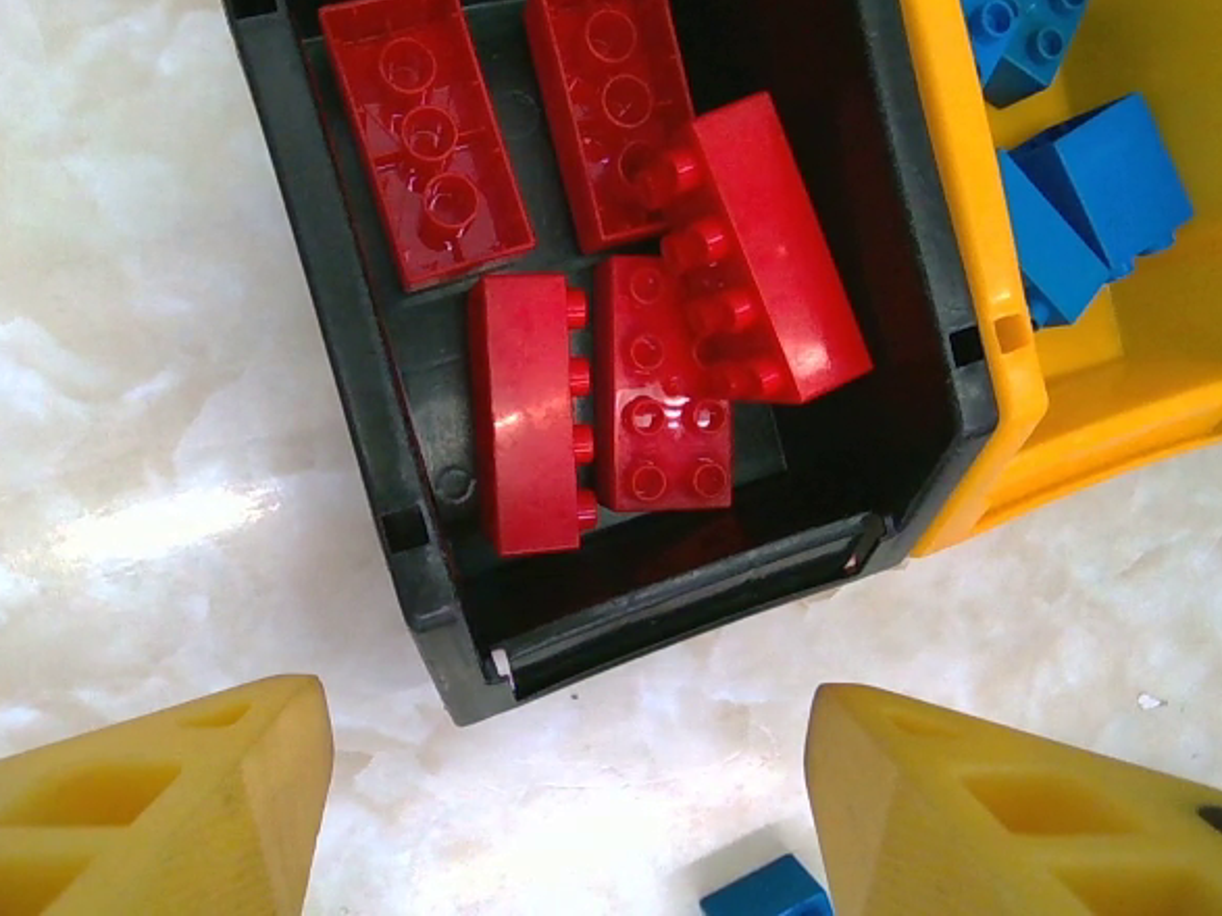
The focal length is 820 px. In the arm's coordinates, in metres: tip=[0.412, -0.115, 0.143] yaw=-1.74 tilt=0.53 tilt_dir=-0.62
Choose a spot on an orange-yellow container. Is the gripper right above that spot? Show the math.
Orange-yellow container: at (1110, 394)
Spot straight below the gripper: (453, 562)
Offset right in the picture ≈ 0.178 m
Offset up in the picture ≈ 0.046 m
Picture right, in the arm's axes = (cos(yaw), sin(yaw)) = (cos(-1.74), sin(-1.74)) = (-0.168, -0.986)
Picture up, in the arm's axes = (-sin(yaw), cos(yaw)) = (0.986, -0.168)
Move = offset right · picture right + offset up · picture up = 0.178 · (-0.168, -0.986) + 0.046 · (0.986, -0.168) = (0.015, -0.183) m
Target = tip + move = (0.412, -0.115) + (0.015, -0.183) = (0.427, -0.298) m
Length of the move = √(0.015² + (-0.183)²) = 0.184 m
Lined up (within 0.02 m)? 0.184 ≥ 0.02, so no
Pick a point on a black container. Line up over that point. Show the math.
Black container: at (787, 9)
Spot straight below the gripper: (453, 562)
Offset right in the picture ≈ 0.064 m
Offset up in the picture ≈ 0.125 m
Picture right, in the arm's axes = (cos(yaw), sin(yaw)) = (cos(-1.74), sin(-1.74)) = (-0.168, -0.986)
Picture up, in the arm's axes = (-sin(yaw), cos(yaw)) = (0.986, -0.168)
Move = offset right · picture right + offset up · picture up = 0.064 · (-0.168, -0.986) + 0.125 · (0.986, -0.168) = (0.112, -0.084) m
Target = tip + move = (0.412, -0.115) + (0.112, -0.084) = (0.524, -0.199) m
Length of the move = √(0.112² + (-0.084)²) = 0.140 m
Lined up before the move (within 0.02 m)? 0.140 ≥ 0.02, so no
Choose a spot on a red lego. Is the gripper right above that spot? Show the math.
Red lego: at (402, 53)
Spot straight below the gripper: (453, 562)
Offset right in the picture ≈ -0.015 m
Offset up in the picture ≈ 0.120 m
Picture right, in the arm's axes = (cos(yaw), sin(yaw)) = (cos(-1.74), sin(-1.74)) = (-0.168, -0.986)
Picture up, in the arm's axes = (-sin(yaw), cos(yaw)) = (0.986, -0.168)
Move = offset right · picture right + offset up · picture up = -0.015 · (-0.168, -0.986) + 0.120 · (0.986, -0.168) = (0.121, -0.005) m
Target = tip + move = (0.412, -0.115) + (0.121, -0.005) = (0.533, -0.120) m
Length of the move = √(0.121² + (-0.005)²) = 0.121 m
Lined up (within 0.02 m)? 0.121 ≥ 0.02, so no
